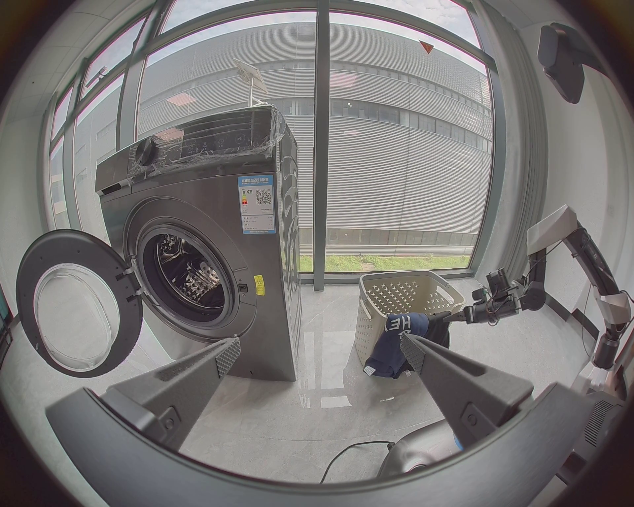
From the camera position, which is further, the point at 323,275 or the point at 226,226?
the point at 323,275

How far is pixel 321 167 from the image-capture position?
83.5 centimetres

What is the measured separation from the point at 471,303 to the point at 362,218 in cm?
101.5

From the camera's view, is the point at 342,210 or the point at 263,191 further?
the point at 342,210

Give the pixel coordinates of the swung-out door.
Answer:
(75, 300)

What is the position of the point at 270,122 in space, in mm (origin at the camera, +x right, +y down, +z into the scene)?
(-78, -220, 238)

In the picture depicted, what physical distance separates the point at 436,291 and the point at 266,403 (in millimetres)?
812

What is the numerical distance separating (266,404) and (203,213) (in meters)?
0.650

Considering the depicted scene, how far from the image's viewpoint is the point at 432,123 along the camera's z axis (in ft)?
2.743

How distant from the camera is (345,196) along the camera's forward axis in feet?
3.453

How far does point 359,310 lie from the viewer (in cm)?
64.4

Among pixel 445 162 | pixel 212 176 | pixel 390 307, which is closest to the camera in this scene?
pixel 212 176

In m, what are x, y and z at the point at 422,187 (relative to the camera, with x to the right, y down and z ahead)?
(0.736, -0.457, 1.027)

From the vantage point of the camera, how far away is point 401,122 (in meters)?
0.850

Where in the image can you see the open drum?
[188, 277]

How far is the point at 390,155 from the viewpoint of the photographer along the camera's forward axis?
943mm

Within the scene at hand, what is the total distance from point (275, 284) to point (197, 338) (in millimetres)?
386

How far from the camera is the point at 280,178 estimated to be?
0.297 metres

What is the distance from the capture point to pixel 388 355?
45.0 centimetres
